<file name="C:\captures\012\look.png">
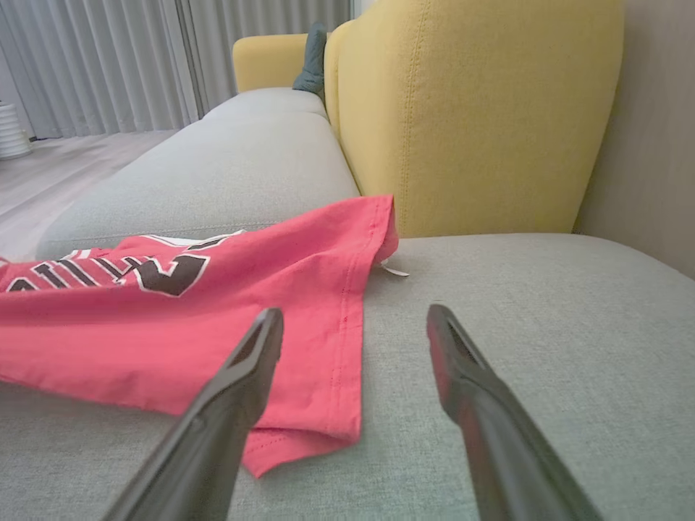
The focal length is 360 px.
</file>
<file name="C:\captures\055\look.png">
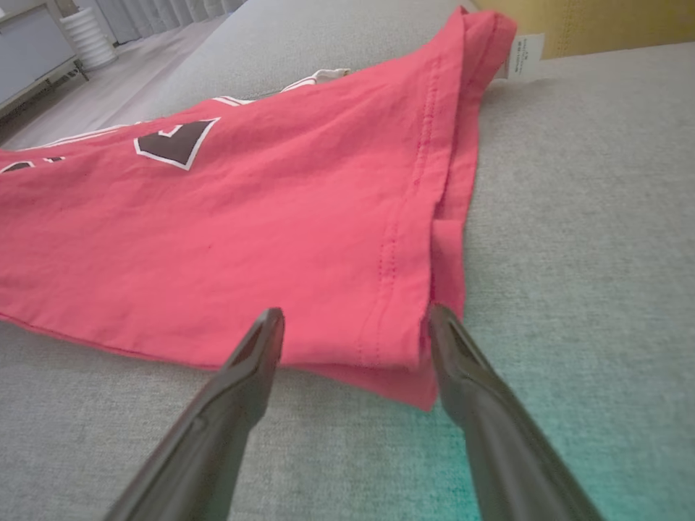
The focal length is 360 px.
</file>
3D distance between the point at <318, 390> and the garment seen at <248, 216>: 0.098 meters.
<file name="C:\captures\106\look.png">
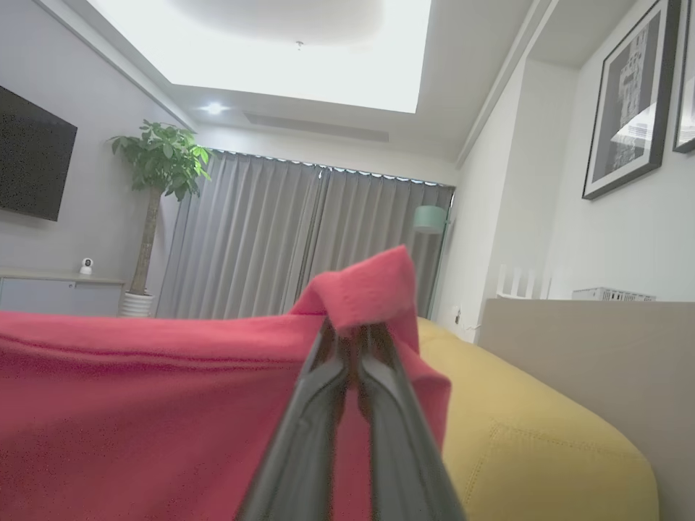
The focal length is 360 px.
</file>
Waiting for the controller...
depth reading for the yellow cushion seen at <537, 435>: 0.497 meters.
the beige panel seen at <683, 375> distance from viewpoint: 0.522 meters.
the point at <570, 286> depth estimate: 1.477 meters.
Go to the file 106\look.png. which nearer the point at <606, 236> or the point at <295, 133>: The point at <606, 236>.
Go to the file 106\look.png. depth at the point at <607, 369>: 0.712 meters.
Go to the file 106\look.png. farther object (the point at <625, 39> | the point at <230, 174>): The point at <230, 174>.
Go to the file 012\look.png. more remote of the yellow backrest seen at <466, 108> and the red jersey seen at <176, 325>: The yellow backrest.
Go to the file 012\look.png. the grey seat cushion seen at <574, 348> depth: 0.244 meters.
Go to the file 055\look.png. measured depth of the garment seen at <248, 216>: 0.182 meters.
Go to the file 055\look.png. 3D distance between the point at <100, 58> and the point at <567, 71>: 3.581 meters.
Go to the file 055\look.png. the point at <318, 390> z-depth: 0.123 meters.
